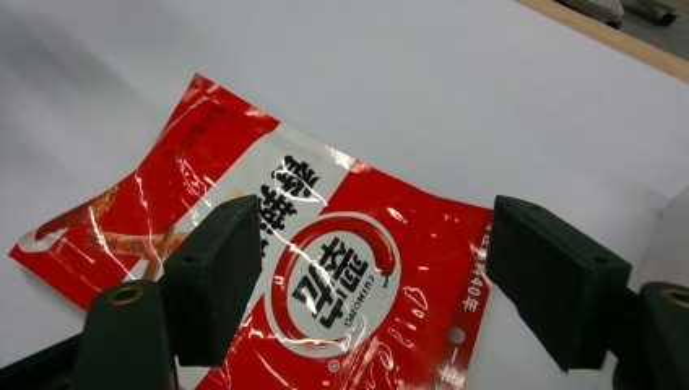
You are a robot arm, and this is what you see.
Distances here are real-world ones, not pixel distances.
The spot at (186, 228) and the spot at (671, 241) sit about 26.5 cm from each other.
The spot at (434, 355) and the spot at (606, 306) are 11.0 cm apart.
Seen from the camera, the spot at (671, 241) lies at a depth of 19.6 cm.
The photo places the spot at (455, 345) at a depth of 16.5 cm.
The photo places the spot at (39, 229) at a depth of 17.1 cm.
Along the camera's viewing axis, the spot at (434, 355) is 16.3 cm out.
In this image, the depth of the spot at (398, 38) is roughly 32.0 cm.
